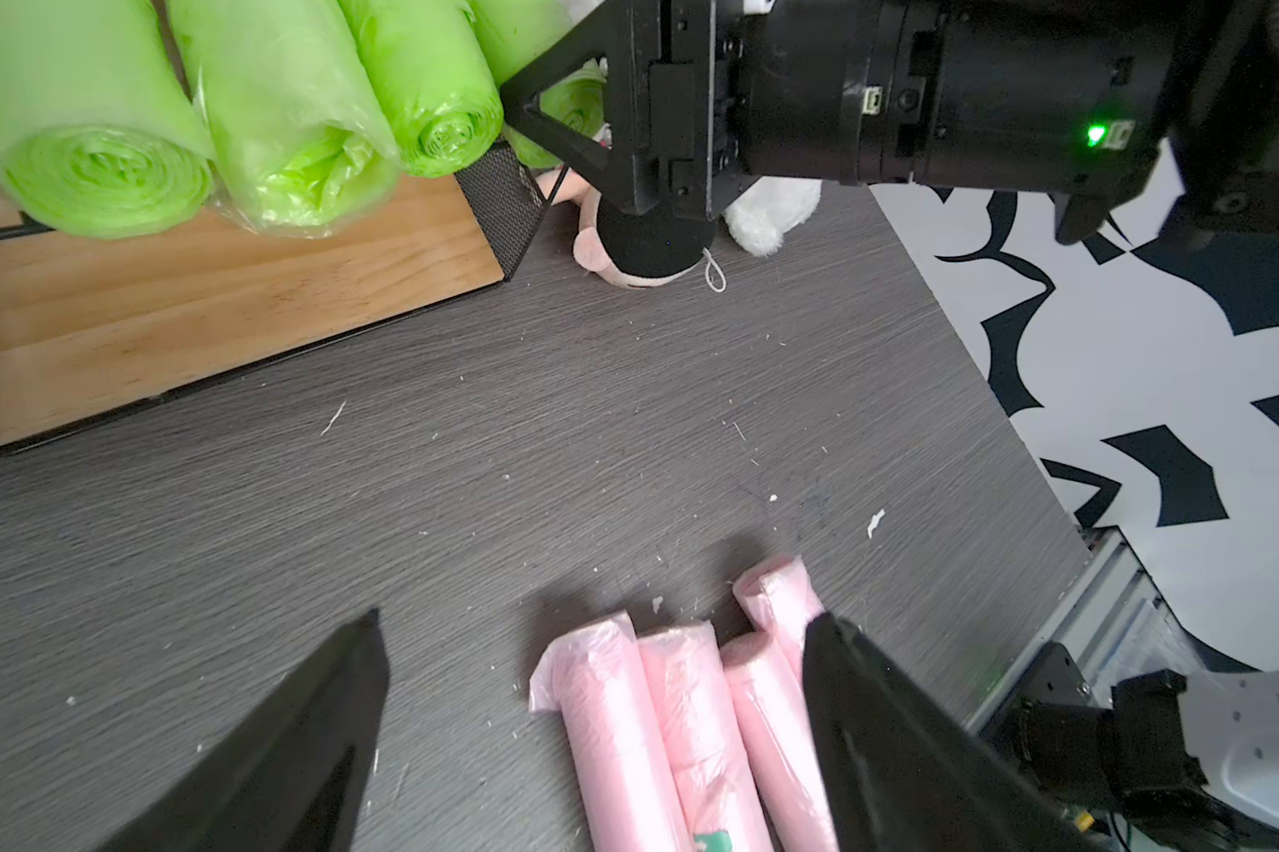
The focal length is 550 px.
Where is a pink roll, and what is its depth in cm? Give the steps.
Location: (681, 660)
Edges: (666, 755), (739, 735)
Size in pixels = √((739 - 666)² + (755 - 735)²) = 76 px
True size ≈ 4.4 cm
Depth = focal length · true size / size in pixels = 550 · 4.4 / 76 = 31.8 cm
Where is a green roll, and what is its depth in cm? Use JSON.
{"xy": [97, 146], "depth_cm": 14.4}
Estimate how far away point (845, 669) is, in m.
0.09
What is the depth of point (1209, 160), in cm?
13.0
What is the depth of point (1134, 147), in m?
0.14
